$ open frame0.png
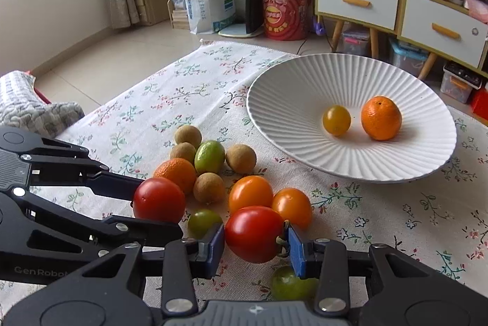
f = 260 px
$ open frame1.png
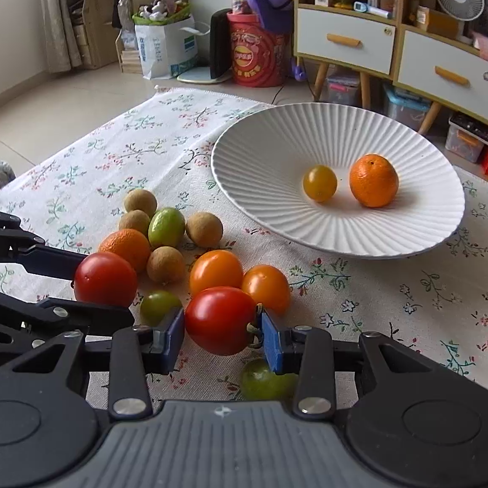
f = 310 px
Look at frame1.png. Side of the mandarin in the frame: right.
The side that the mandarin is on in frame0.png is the right.
